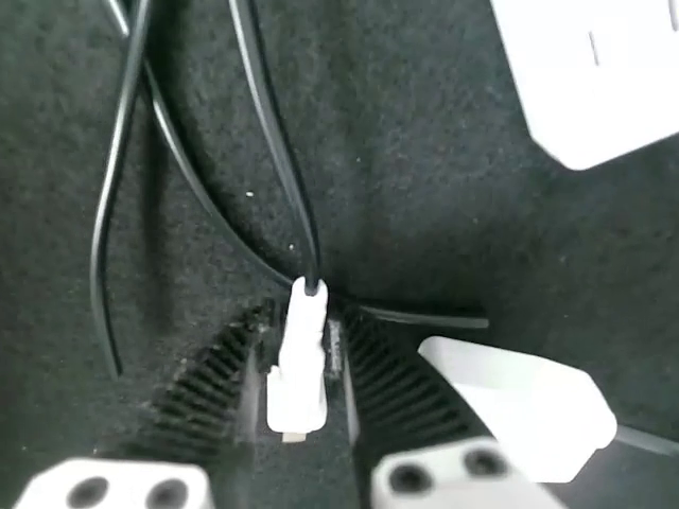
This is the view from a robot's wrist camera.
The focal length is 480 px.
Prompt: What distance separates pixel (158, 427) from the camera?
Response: 3.4 inches.

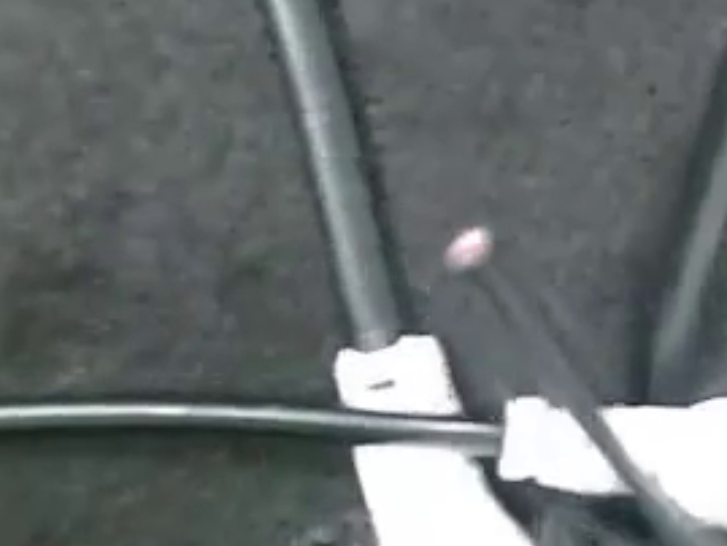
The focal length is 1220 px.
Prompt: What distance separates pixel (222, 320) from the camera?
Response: 4.6 inches.

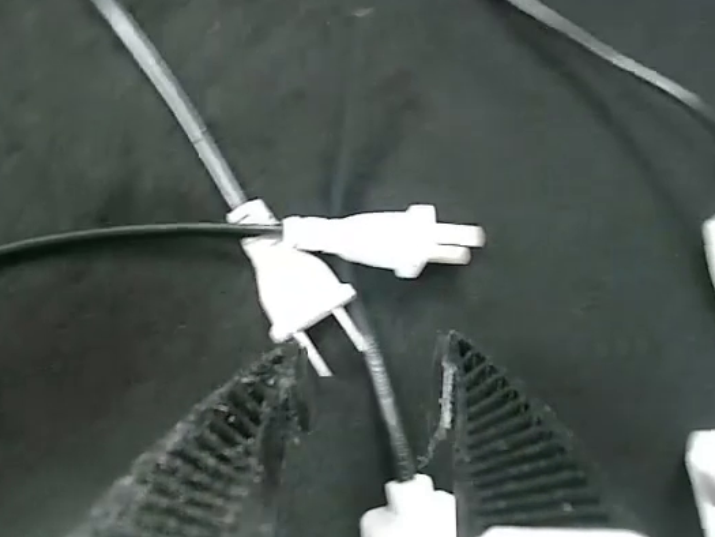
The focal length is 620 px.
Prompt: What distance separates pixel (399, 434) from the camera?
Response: 6.9 inches.

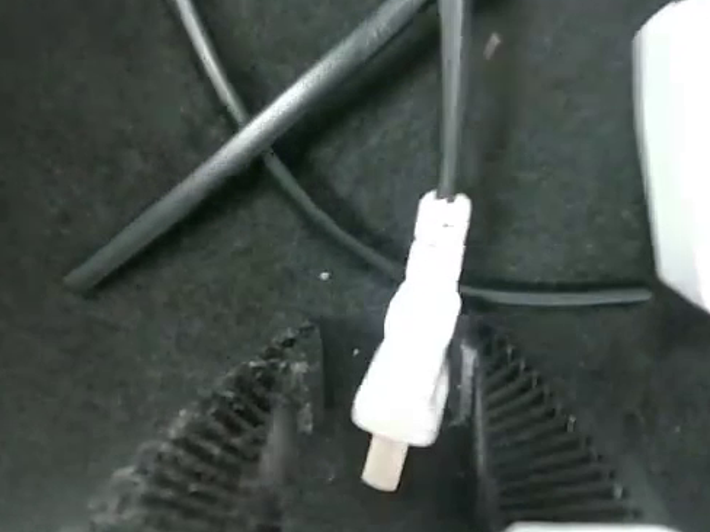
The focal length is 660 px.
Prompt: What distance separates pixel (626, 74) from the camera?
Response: 4.4 inches.

